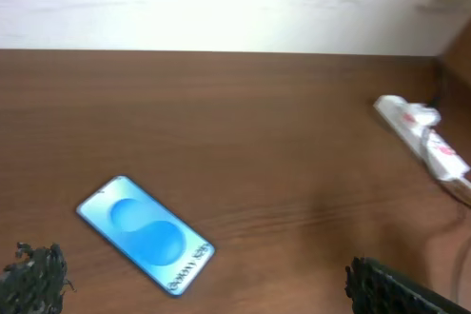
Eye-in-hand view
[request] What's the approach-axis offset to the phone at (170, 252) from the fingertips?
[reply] approximately 20.4 cm
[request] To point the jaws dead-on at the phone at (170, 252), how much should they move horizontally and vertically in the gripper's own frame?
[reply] 4.8 cm left, 17.9 cm down
